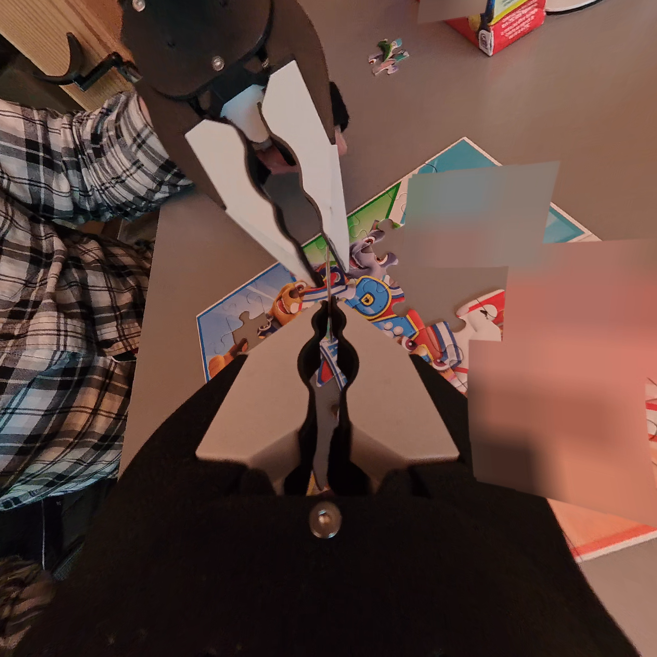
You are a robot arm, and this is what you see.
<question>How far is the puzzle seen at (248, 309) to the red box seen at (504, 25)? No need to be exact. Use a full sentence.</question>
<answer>A straight line from the puzzle seen at (248, 309) to the red box seen at (504, 25) would be 292mm long.</answer>
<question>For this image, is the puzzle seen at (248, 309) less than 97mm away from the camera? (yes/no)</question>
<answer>no</answer>
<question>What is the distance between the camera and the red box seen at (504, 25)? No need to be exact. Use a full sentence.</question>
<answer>From where the picture was taken, the red box seen at (504, 25) is about 207mm away.</answer>
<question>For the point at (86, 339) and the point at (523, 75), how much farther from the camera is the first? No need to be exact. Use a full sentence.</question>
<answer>The extra depth of the point at (86, 339) over the point at (523, 75) is 86mm.</answer>
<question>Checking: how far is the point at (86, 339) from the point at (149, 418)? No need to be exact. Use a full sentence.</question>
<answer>A straight line from the point at (86, 339) to the point at (149, 418) would be 132mm long.</answer>
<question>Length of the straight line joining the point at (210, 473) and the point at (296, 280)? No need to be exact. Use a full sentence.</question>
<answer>The distance of the point at (210, 473) from the point at (296, 280) is about 176mm.</answer>
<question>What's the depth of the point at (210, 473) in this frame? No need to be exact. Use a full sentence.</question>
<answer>From the viewpoint of this photo, the point at (210, 473) is 60mm away.</answer>
